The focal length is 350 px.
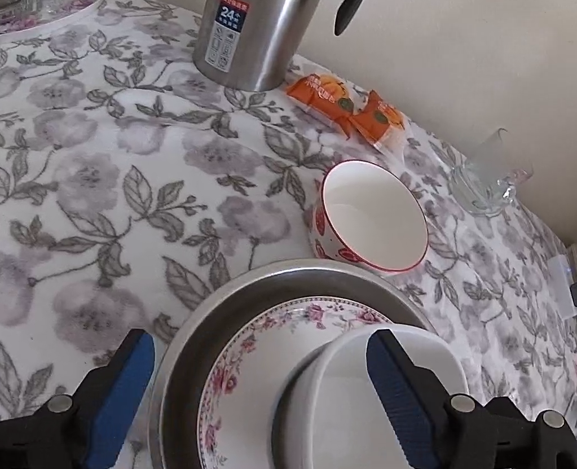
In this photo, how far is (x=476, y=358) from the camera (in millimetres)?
347

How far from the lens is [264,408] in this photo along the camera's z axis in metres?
0.221

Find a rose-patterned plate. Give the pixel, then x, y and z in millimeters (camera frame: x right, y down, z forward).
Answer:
(237,363), at (-32, 84, 214)

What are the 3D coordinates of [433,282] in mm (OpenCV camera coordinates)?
(167, 54, 372)

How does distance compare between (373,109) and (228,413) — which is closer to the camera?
(228,413)

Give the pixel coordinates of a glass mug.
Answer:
(485,183)

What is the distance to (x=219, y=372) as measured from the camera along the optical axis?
0.643 feet

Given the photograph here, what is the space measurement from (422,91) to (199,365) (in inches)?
21.03

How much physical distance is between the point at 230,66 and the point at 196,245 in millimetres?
229

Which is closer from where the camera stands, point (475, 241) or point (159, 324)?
point (159, 324)

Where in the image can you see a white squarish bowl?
(344, 420)

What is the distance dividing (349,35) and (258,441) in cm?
54.1

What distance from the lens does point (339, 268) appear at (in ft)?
0.844

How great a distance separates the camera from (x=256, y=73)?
15.38 inches

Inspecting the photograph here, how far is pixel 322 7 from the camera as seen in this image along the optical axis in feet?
1.483

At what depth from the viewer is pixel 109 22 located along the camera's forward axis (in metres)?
0.394

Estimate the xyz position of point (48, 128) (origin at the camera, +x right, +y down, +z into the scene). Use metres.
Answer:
(-0.234, -0.108, 0.271)

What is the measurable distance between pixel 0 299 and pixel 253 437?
22.0 cm

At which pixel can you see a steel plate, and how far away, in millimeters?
[178,352], 186 millimeters

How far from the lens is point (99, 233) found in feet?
0.846

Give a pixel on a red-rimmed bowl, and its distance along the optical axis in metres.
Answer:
(373, 217), 0.361 metres

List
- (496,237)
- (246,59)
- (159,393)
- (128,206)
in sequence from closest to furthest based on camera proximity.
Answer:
(159,393)
(128,206)
(246,59)
(496,237)
